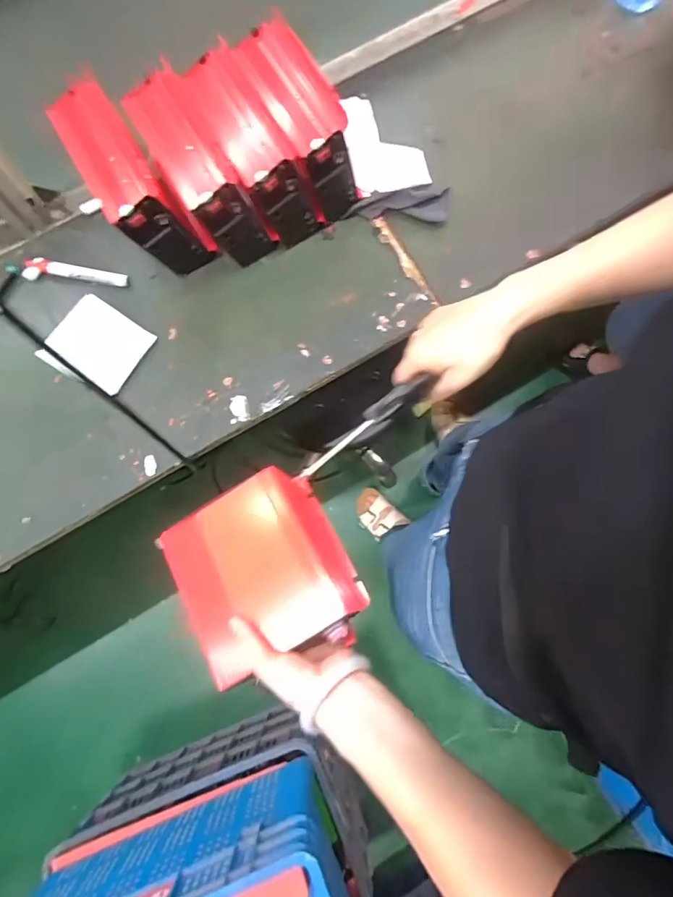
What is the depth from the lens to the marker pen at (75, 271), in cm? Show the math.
Opposite edges: (23, 268), (127, 276)
True size across the line of sight ≈ 14.1 cm
Apparent size = √((127 - 23)² + (276 - 268)²) = 104 px
Focal length ≈ 450 px
Depth = focal length · true size / apparent size = 450 · 14.1 / 104 = 61.0 cm
